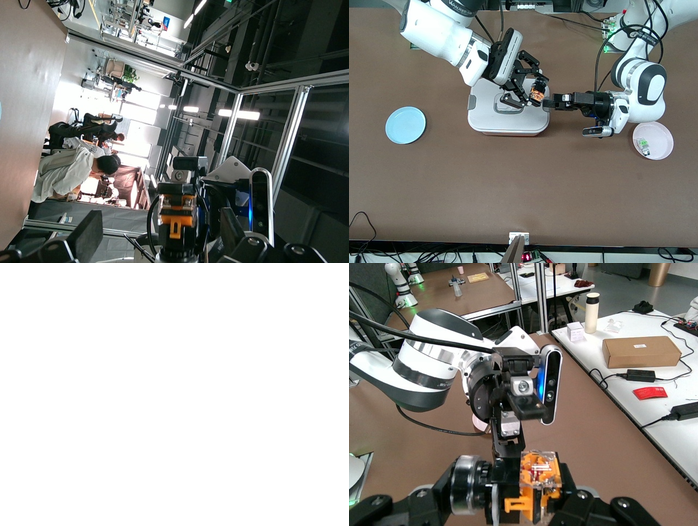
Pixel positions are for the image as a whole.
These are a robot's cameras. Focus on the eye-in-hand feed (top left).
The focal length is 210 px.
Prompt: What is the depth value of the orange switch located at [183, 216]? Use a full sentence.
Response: The estimated depth of the orange switch located at [183, 216] from the camera is 0.261 metres.

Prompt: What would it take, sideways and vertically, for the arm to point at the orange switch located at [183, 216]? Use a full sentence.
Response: Relative to where the gripper currently aims, the orange switch located at [183, 216] lies 0.019 metres right and 0.048 metres down.

